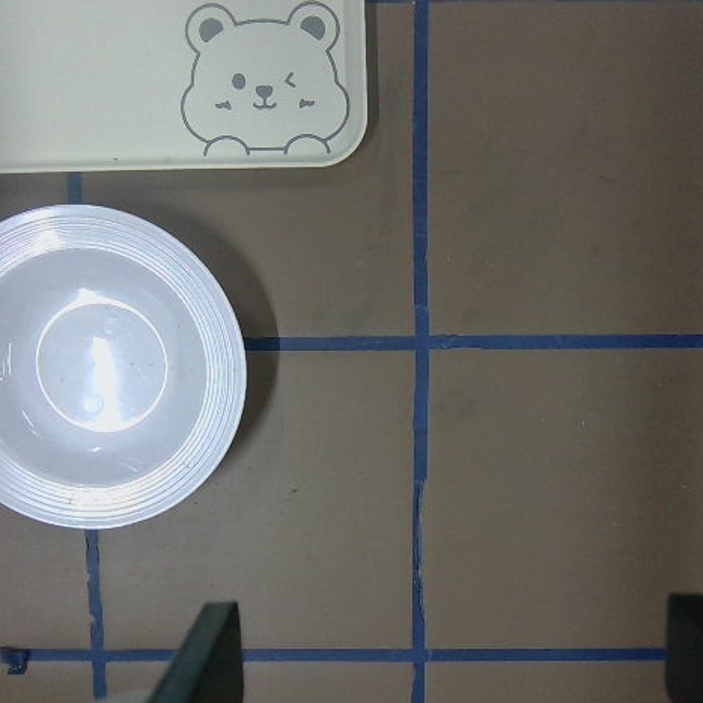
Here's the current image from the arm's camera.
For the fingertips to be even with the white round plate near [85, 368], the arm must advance 0.341 m.
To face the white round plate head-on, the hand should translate 0.236 m to the left and 0.022 m up.
